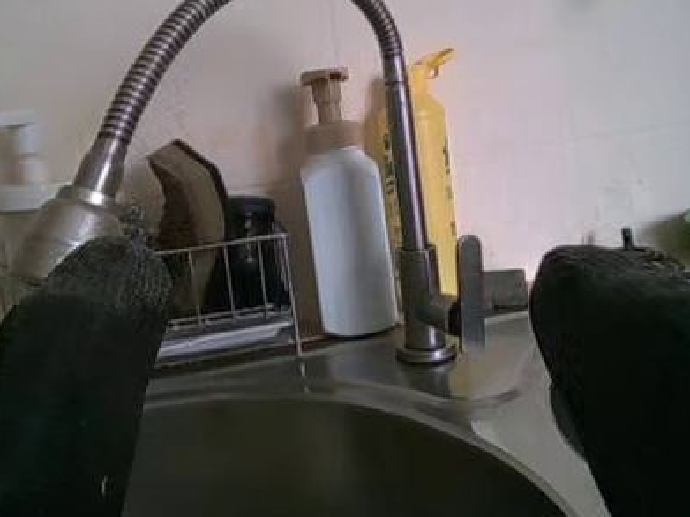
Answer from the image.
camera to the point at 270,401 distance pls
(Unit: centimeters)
It's roughly 44.5 centimeters from the lens.
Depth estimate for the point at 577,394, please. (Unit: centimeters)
About 9.2 centimeters from the camera.
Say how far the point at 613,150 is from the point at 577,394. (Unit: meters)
Around 0.555 meters.
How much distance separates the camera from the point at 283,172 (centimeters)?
Roughly 53.5 centimeters from the viewpoint.
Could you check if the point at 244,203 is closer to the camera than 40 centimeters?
no
